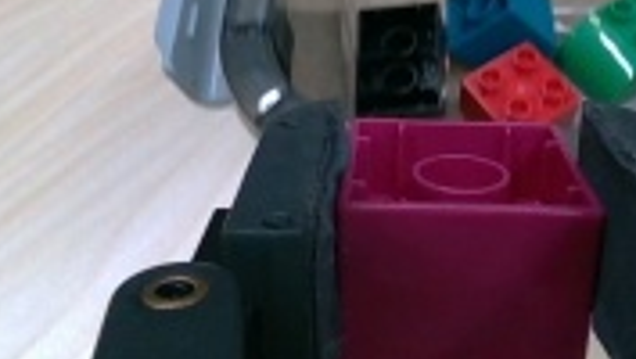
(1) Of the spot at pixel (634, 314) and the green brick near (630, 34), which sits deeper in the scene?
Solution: I'd go with the green brick near (630, 34).
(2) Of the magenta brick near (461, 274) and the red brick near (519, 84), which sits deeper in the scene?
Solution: I'd go with the red brick.
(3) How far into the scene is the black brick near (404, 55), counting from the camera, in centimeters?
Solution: About 29.4 cm from the camera.
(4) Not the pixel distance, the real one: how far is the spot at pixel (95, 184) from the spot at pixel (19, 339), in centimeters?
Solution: My estimate is 6.1 cm.
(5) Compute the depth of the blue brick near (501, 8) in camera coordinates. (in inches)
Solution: Somewhere near 11.5 in.
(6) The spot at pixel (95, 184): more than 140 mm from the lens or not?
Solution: Yep
